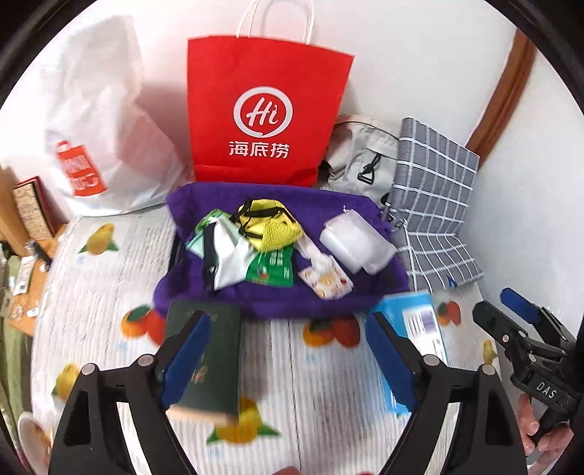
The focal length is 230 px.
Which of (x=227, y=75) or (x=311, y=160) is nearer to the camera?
(x=227, y=75)

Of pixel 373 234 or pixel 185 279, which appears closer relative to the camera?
pixel 185 279

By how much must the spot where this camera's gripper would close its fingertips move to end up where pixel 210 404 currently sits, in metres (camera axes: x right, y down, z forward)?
(-0.069, 0.099, 0.028)

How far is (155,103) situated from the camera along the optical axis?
306mm

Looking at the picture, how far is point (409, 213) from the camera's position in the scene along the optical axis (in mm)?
367

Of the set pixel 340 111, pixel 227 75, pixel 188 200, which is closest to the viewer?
pixel 227 75

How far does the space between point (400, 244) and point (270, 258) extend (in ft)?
0.739

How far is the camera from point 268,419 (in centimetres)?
20.9

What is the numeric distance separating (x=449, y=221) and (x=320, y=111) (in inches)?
14.75

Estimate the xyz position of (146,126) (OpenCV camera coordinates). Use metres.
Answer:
(-0.205, -0.183, 0.235)

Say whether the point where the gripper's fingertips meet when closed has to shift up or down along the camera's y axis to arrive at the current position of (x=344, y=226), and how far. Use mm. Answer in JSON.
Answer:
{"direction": "up", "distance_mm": 77}

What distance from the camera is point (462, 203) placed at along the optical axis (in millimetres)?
398

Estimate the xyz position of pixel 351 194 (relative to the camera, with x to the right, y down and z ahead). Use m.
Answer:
(0.117, -0.110, 0.398)

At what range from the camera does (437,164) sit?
331mm

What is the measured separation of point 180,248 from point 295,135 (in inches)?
9.49

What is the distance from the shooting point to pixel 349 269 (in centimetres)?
33.8

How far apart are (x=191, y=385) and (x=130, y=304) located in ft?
0.521

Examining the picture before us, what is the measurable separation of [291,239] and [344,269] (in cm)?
11.4

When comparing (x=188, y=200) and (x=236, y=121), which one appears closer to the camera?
(x=236, y=121)

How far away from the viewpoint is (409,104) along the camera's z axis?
0.377 m

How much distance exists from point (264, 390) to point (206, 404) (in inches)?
3.47

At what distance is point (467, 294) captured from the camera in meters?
0.376

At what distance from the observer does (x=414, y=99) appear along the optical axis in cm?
36.4

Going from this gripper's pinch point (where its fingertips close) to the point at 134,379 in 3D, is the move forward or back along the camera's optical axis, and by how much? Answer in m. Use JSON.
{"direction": "back", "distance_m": 0.074}

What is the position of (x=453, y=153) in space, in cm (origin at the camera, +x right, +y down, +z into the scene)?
(34.5, -20.9, 34.0)

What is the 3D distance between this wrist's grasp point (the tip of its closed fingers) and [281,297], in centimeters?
16.4

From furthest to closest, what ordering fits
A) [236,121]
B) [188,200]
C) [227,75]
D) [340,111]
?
[340,111]
[188,200]
[236,121]
[227,75]
